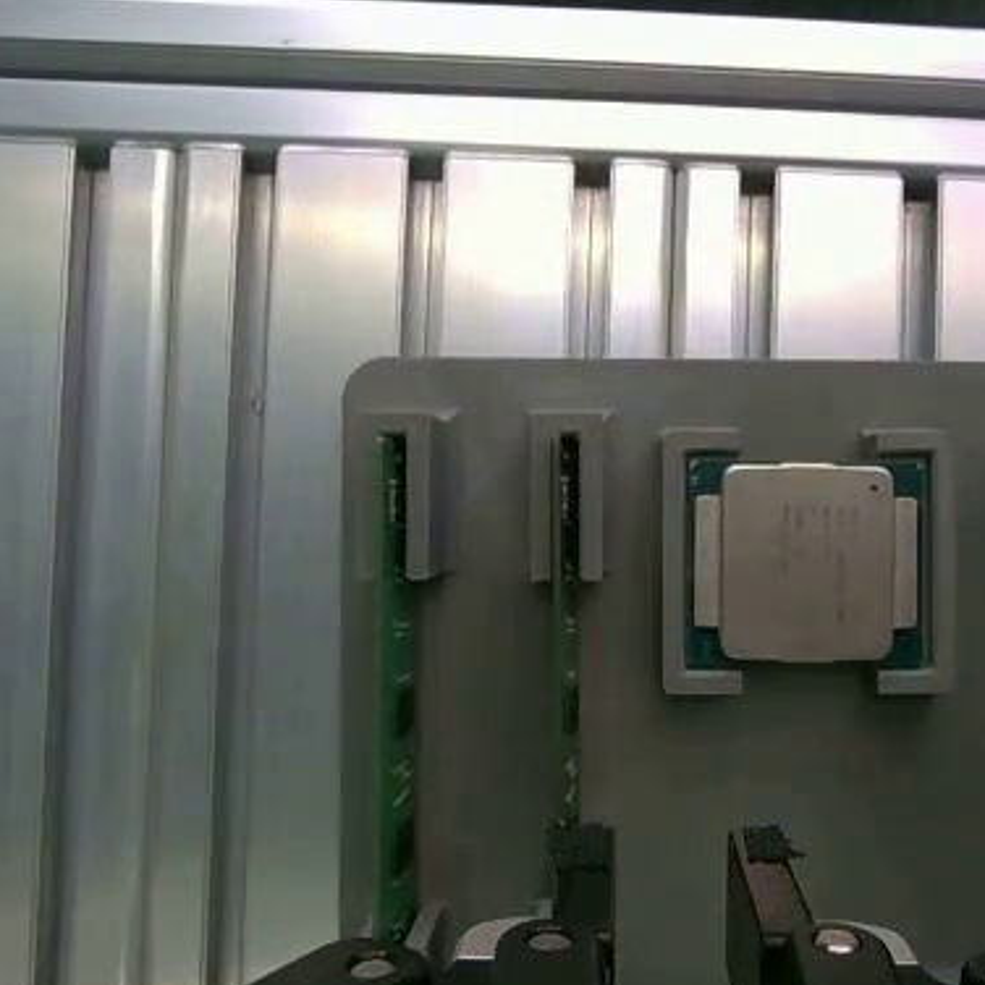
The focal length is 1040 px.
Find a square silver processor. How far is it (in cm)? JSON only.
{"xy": [808, 530], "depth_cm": 22.5}
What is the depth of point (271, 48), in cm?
24.7
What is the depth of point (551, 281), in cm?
24.7
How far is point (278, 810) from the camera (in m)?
0.24
